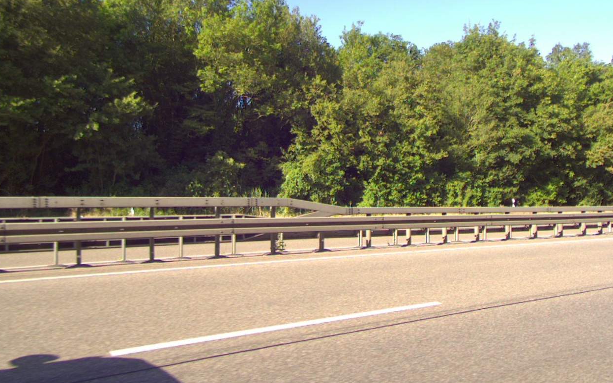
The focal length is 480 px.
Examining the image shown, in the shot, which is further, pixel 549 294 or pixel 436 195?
pixel 436 195

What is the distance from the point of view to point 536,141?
1524 inches

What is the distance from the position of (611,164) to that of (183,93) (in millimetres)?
38927

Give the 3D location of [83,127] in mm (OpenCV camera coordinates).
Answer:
(-10687, -2933, 22548)

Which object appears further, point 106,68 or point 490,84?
point 490,84

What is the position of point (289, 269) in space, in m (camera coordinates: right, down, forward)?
(-0.29, 1.24, 8.08)

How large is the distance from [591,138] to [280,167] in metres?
35.2

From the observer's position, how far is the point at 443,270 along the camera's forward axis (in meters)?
8.52

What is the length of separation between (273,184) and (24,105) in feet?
64.0

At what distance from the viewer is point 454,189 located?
37.6 meters

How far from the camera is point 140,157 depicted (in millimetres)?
27542

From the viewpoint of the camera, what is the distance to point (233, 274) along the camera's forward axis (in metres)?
7.66

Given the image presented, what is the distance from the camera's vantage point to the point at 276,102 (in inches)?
1204

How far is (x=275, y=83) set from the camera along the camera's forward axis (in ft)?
118

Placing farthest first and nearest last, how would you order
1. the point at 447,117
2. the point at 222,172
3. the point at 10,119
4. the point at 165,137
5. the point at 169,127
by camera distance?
1. the point at 447,117
2. the point at 165,137
3. the point at 169,127
4. the point at 222,172
5. the point at 10,119

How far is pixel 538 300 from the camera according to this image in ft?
21.4

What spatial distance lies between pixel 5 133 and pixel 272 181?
1905 centimetres

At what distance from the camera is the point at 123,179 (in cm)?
2630

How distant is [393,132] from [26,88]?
25.3 meters

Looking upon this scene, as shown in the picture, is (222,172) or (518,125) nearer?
(222,172)

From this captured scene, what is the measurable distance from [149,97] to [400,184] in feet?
59.5

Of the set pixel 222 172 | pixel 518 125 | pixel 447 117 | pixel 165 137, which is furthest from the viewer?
pixel 447 117

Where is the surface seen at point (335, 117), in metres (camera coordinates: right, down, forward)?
(1.98, -4.99, 33.81)
